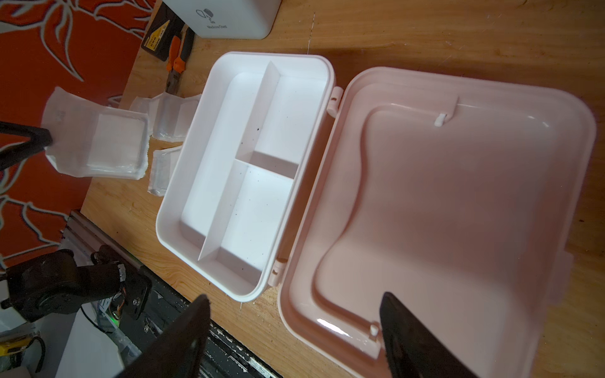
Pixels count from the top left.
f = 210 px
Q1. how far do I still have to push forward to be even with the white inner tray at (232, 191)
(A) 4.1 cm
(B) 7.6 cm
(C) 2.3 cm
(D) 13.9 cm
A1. D

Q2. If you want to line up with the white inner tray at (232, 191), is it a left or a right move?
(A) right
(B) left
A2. B

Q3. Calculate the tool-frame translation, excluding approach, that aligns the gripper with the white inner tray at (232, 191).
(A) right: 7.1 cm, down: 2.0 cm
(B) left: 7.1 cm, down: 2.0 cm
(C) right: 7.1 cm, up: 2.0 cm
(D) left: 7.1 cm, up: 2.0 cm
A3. B

